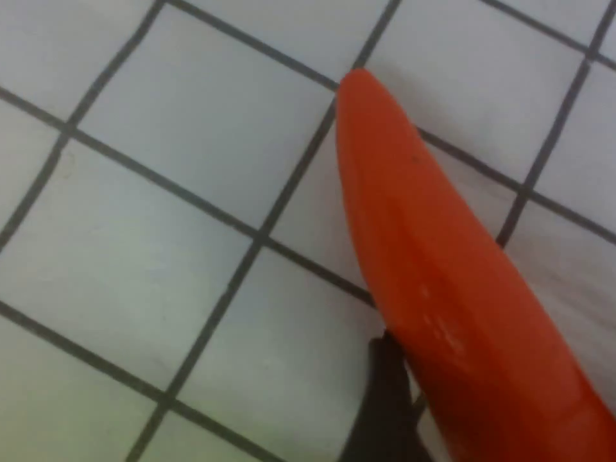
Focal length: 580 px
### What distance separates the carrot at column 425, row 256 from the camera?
11.0 cm

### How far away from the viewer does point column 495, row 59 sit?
14.7 cm

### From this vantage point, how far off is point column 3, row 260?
13.3 cm

